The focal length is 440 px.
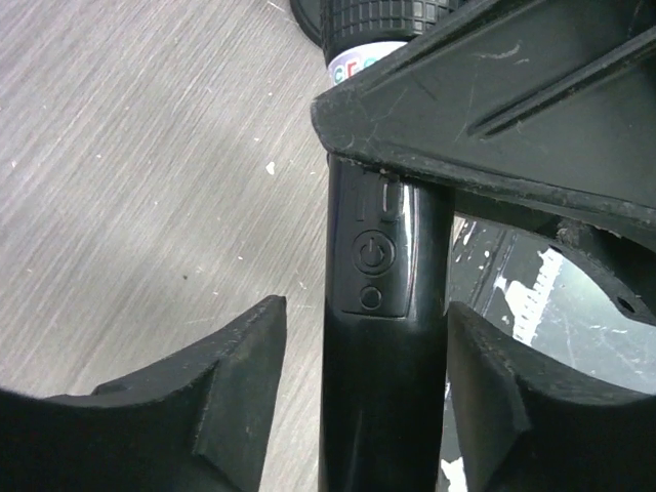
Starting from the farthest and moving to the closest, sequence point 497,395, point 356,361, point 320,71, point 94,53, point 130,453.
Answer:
point 320,71 → point 94,53 → point 356,361 → point 497,395 → point 130,453

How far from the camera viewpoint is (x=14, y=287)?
33.1 cm

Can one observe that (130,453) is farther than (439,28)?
No

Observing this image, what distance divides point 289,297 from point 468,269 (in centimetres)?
18.6

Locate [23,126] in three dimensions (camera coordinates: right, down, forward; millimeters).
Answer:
(-221, -87, 343)

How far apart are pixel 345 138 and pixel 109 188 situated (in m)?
0.310

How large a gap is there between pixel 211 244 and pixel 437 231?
29.2cm

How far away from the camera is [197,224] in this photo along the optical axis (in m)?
0.371

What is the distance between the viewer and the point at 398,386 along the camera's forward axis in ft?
0.357

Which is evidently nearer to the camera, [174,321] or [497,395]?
[497,395]

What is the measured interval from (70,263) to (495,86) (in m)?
0.339

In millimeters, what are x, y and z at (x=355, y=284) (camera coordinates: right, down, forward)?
(7, 10, 110)

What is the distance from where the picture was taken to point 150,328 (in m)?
0.353

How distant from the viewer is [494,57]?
0.092 metres

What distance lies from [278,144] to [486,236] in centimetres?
23.0

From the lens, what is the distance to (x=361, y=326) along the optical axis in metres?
0.110

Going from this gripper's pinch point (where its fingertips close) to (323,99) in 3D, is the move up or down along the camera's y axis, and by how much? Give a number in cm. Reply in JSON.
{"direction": "up", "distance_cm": 5.1}

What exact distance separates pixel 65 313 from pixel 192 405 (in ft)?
1.039

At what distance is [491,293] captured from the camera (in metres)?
0.444

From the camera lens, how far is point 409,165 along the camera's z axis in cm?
9.5

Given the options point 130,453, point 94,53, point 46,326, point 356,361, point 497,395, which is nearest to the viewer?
point 130,453

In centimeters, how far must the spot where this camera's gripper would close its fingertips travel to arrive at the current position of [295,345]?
24.8

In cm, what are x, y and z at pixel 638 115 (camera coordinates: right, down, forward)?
(6.6, -2.8, 8.8)

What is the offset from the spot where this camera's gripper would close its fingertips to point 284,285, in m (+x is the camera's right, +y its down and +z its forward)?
(-0.048, 0.015, 0.238)

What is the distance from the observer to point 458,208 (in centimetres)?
13.6

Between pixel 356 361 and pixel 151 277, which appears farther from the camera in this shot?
pixel 151 277

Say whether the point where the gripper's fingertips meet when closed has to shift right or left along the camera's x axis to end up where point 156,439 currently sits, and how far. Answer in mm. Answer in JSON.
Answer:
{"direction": "left", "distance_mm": 34}
